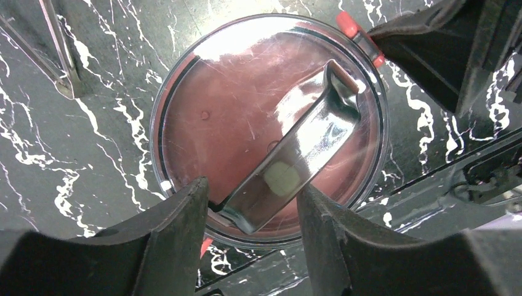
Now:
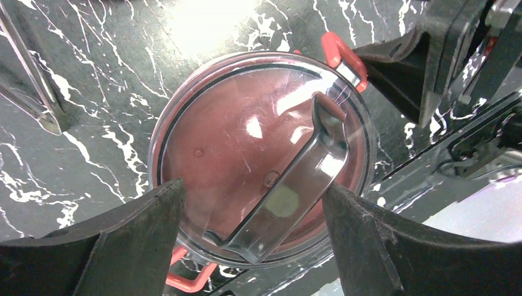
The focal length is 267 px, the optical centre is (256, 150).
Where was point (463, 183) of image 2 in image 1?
[476, 209]
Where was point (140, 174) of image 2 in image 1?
[144, 152]
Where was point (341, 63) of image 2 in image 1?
[358, 34]
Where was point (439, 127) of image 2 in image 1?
[456, 146]
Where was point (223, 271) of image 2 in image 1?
[214, 266]
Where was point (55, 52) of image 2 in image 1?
[80, 19]
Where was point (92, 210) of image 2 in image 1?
[92, 183]
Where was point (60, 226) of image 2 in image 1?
[58, 194]
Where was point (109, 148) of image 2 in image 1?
[119, 121]
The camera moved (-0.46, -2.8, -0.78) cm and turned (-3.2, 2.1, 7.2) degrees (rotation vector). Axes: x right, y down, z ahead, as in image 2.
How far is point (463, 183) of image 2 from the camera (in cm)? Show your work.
Same point in image 1: (476, 209)
Lens distortion: small
With the camera's turn undone = (476, 209) rotated by (3.2, -2.1, -7.2) degrees = (463, 166)
Parallax in y = 166 − 183 = -17 px
Pixels from centre = 166 − 150 = 16 px
Depth = (focal length × move down − pixels from centre × move ahead) ÷ parallax = (267 × (-2.8) − 16 × (-0.78)) ÷ (-17) = (-747.6 − (-12.48)) ÷ (-17) = -735.12 ÷ (-17) = 43.2 cm
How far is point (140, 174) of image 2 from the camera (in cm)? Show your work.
Same point in image 1: (144, 152)
Lens distortion: small
With the camera's turn undone = (144, 152) rotated by (3.2, -2.1, -7.2) degrees = (133, 152)
Parallax in y = 152 − 174 = -22 px
Pixels from centre = 152 − 150 = 2 px
Depth = (focal length × move down − pixels from centre × move ahead) ÷ parallax = (267 × (-2.8) − 2 × (-0.78)) ÷ (-22) = (-747.6 − (-1.56)) ÷ (-22) = -746.04 ÷ (-22) = 33.9 cm
